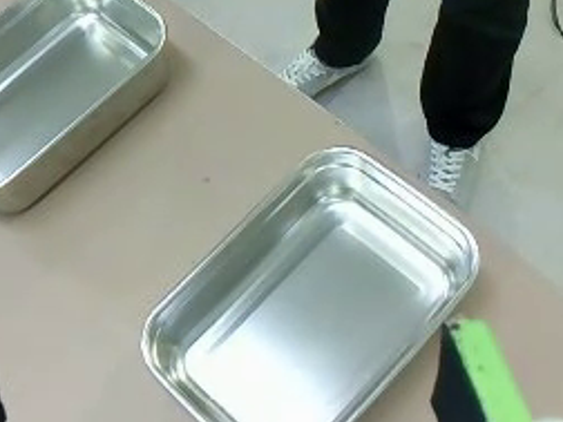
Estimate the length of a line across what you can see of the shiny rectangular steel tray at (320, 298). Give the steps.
True size ≈ 18.8 cm
Edge pixels: (199, 420), (422, 197)
Apparent size = √((422 - 199)² + (420 - 197)²) = 315 px
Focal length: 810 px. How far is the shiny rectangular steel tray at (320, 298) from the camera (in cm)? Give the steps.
Distance = focal length × true size / apparent size = 810 × 18.8 / 315 = 48.3 cm
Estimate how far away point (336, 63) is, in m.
1.56
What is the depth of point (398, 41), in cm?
164.7
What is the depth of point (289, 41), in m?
1.74
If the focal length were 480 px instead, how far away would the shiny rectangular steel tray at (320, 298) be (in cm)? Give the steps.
Distance = focal length × true size / apparent size = 480 × 18.8 / 315 = 28.6 cm
